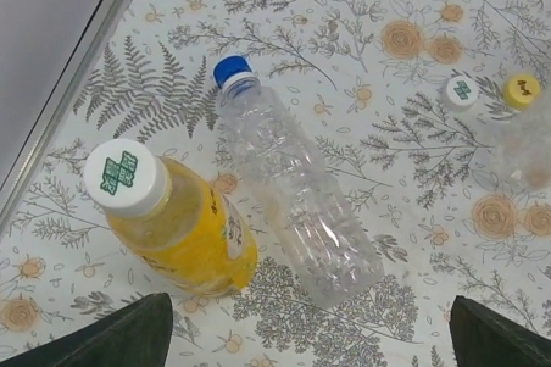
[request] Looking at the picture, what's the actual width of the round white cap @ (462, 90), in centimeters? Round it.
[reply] 3 cm
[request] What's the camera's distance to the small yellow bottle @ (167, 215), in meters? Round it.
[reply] 0.21 m
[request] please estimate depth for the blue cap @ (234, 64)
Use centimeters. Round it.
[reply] 38 cm
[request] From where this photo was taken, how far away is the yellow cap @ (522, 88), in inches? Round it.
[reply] 17 in
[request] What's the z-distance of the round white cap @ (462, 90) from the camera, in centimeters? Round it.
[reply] 42 cm
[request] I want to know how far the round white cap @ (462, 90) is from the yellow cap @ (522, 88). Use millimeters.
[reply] 53 mm
